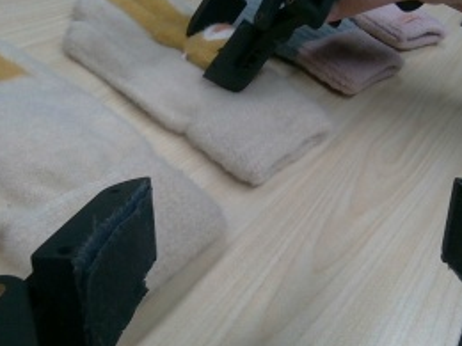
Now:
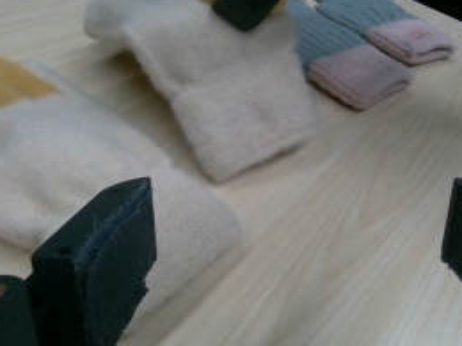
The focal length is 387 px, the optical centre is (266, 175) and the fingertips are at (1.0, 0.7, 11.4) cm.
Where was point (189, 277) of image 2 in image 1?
[169, 273]
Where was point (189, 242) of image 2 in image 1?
[169, 236]
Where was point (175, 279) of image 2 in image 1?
[154, 276]
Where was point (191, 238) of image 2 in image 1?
[171, 232]
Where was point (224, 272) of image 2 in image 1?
[207, 267]
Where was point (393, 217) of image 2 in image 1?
[384, 207]
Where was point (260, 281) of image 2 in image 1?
[245, 276]
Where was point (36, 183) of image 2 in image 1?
[0, 173]
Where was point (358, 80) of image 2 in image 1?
[347, 66]
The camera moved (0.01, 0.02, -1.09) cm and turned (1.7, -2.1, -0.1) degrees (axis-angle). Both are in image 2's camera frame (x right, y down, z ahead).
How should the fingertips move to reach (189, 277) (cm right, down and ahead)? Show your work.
Match in image 1: (169, 273)
Lens distortion: small
Corrected for the turn = (169, 273) rotated by (-1.7, 2.1, 0.1) degrees = (183, 284)
Disparity in y = 284 - 277 = 7 px, too small to triangulate
Depth by eye ≈ 16.1 cm
Right of the camera = (x - centre x) · depth / focal length = (189 - 266) · 16.1 / 387 = -3.2 cm
Down from the camera = (y - centre y) · depth / focal length = (277 - 175) · 16.1 / 387 = 4.2 cm
From the fingertips = (right, down, depth) - fingertips = (-3.2, 4.2, 16.1) - (1.0, 0.7, 11.4) = (-4.2, 3.5, 4.7) cm
Between the fingers? no
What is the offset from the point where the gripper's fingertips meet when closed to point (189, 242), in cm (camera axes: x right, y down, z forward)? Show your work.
Match in image 1: (169, 236)
Lens distortion: small
Corrected for the turn = (169, 236) rotated by (-1.7, 2.1, 0.1) degrees = (183, 247)
Disparity in x = 183 - 189 = -6 px, too small to triangulate
Depth by eye ≈ 16.9 cm
Right of the camera = (x - centre x) · depth / focal length = (189 - 266) · 16.9 / 387 = -3.4 cm
Down from the camera = (y - centre y) · depth / focal length = (242 - 175) · 16.9 / 387 = 2.9 cm
From the fingertips = (right, down, depth) - fingertips = (-3.4, 2.9, 16.9) - (1.0, 0.7, 11.4) = (-4.4, 2.2, 5.5) cm
Between the fingers? no
